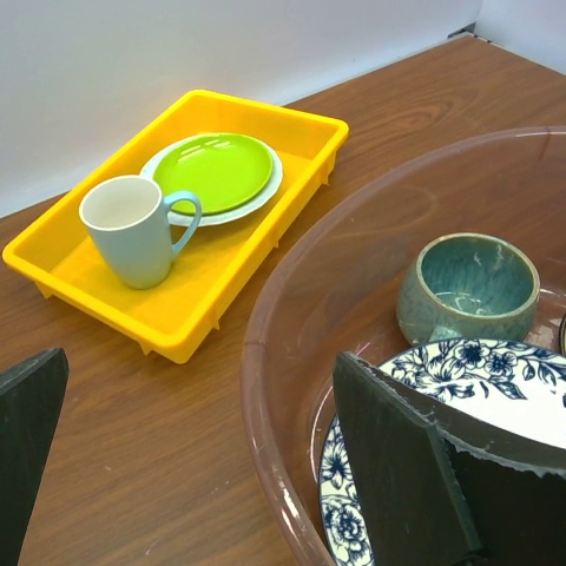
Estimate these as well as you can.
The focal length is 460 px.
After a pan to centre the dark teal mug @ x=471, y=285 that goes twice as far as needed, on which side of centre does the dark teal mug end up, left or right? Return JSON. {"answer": "left"}
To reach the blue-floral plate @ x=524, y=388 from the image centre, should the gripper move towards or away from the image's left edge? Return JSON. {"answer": "away from"}
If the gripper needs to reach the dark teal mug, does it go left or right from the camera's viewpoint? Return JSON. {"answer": "right"}
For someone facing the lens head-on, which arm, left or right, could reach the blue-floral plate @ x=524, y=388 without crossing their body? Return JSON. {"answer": "left"}
